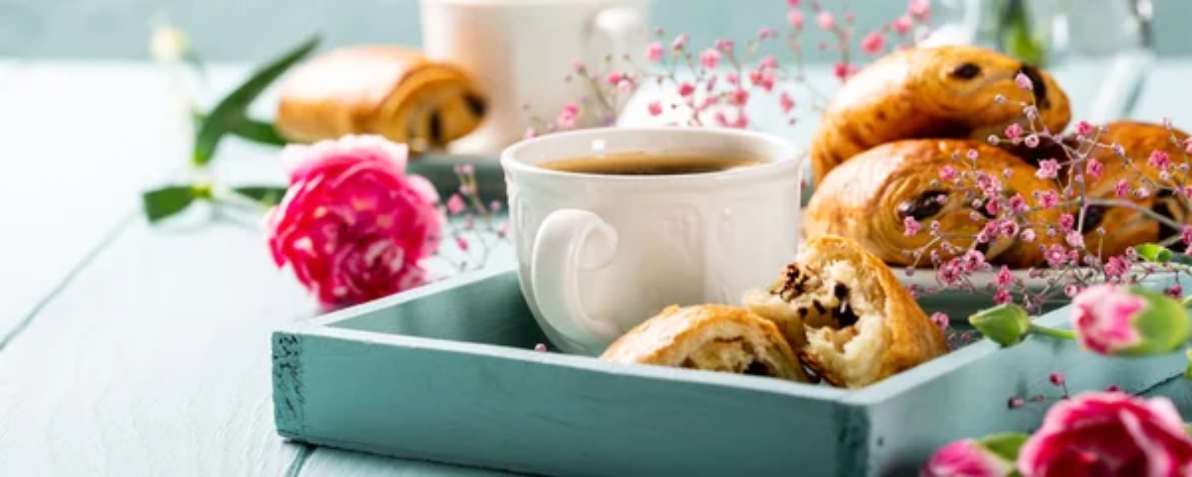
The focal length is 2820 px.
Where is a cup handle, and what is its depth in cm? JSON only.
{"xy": [565, 269], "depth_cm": 86.4}
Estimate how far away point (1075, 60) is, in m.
1.274
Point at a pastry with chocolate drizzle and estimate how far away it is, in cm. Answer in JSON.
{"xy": [918, 197], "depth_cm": 93.9}
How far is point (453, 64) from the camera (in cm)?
131.6
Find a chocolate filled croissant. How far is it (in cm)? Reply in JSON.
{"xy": [930, 102], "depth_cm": 97.2}
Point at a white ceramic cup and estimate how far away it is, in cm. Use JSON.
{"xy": [644, 227], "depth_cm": 87.2}
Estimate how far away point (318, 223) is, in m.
1.059
